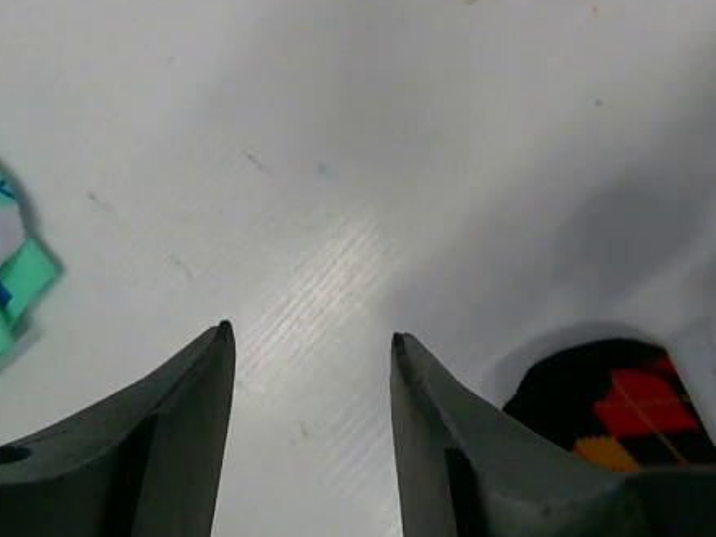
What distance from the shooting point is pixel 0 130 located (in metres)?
0.329

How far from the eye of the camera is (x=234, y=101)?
312 millimetres

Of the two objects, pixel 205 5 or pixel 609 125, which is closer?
pixel 609 125

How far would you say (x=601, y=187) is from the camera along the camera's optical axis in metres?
0.291

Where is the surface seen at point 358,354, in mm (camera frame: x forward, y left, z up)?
(307, 0, -41)

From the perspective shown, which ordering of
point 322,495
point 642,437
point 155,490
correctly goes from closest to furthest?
point 155,490 < point 642,437 < point 322,495

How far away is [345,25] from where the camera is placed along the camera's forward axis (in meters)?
0.304

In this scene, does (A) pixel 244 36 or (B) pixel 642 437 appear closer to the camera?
(B) pixel 642 437

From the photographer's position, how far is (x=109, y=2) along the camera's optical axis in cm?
31.9

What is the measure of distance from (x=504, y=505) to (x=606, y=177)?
10.50 inches

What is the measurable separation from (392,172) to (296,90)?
0.204 feet

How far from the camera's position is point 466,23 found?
29.7cm

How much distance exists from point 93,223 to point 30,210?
0.037 meters

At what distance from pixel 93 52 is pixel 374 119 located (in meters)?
0.150

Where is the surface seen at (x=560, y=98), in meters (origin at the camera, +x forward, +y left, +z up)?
(0.292, -0.092, 0.078)

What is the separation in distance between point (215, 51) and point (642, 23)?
0.200 m

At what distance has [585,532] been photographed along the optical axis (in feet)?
0.140

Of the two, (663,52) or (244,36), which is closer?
(663,52)

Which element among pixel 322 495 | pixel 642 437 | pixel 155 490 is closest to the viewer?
pixel 155 490

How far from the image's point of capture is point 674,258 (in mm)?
287

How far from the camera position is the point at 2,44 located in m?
0.327

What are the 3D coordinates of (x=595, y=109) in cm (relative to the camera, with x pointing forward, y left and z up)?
(29.0, -10.7, 7.2)

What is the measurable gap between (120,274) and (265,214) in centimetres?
8.2
